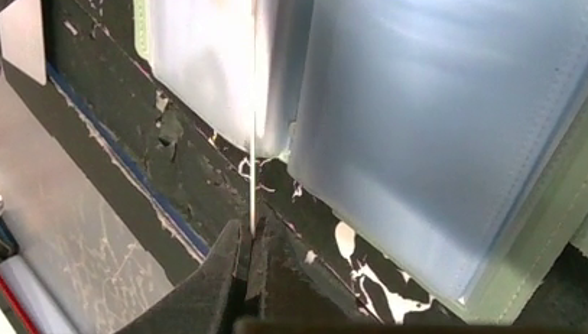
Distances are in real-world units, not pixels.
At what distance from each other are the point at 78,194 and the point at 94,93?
11.2 cm

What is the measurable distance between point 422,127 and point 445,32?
0.024 meters

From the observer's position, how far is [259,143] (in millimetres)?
192

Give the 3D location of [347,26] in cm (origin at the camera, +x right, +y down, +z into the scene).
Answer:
(1.3, -3.3, 14.7)

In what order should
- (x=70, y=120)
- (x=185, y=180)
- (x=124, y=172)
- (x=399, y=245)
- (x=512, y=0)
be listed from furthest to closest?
(x=70, y=120) > (x=124, y=172) > (x=185, y=180) > (x=399, y=245) > (x=512, y=0)

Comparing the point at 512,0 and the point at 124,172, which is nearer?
the point at 512,0

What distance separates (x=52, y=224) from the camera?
50.4 centimetres

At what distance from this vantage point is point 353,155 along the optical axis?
0.167 m

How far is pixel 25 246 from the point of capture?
0.633 metres

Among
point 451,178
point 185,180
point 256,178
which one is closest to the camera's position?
point 451,178

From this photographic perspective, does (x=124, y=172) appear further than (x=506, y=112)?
Yes

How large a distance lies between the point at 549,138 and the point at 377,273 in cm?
8.8

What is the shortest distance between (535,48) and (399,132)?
0.042m

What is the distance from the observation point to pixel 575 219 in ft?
0.421

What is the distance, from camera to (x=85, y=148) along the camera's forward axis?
349mm

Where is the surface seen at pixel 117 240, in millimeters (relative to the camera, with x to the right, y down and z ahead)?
(-107, 45, 380)

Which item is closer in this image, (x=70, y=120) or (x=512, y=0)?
(x=512, y=0)

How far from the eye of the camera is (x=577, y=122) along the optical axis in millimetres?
117

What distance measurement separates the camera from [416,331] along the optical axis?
3.3 centimetres

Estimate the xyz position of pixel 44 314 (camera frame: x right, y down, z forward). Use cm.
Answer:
(-25.5, 15.0, 63.5)

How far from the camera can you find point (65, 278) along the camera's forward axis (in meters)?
0.558

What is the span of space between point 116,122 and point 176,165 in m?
0.054
